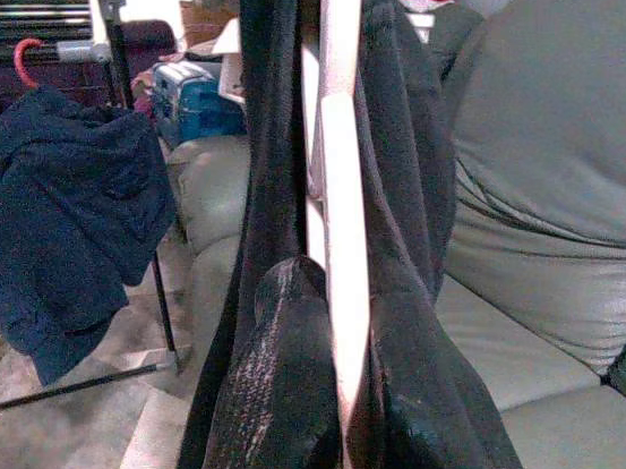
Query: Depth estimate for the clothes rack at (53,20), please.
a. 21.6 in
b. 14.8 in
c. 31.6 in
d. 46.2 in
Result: c
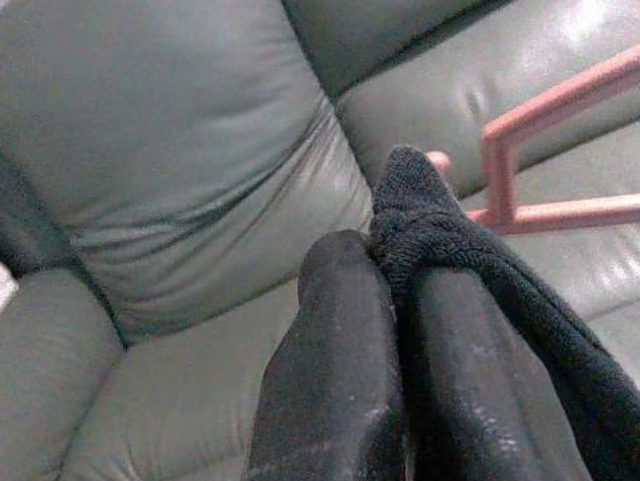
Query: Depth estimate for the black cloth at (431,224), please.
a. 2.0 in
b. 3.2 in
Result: b
